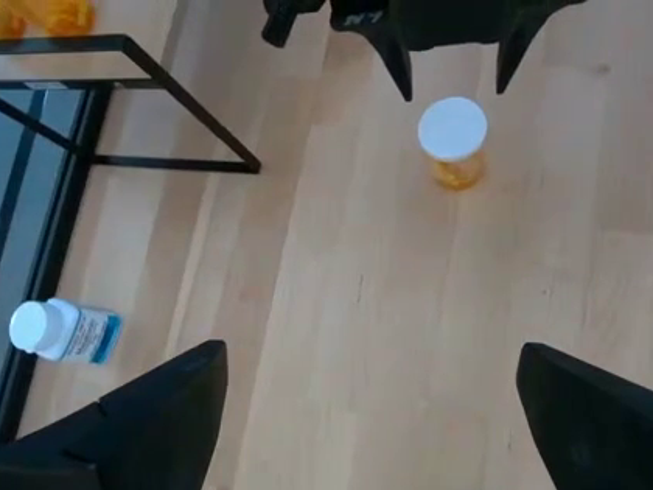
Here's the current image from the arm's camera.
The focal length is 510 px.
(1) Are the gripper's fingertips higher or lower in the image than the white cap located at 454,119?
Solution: lower
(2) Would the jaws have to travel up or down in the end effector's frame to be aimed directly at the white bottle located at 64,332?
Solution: down
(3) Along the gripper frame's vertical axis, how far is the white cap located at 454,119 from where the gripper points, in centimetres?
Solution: up by 4.5 cm
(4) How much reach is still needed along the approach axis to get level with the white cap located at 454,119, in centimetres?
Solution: 26.2 cm
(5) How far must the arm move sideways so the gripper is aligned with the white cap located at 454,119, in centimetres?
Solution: right by 7.6 cm
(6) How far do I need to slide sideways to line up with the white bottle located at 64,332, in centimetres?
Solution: left by 22.9 cm
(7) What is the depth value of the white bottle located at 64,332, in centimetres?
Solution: 41.6 cm
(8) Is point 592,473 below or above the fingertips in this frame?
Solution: below
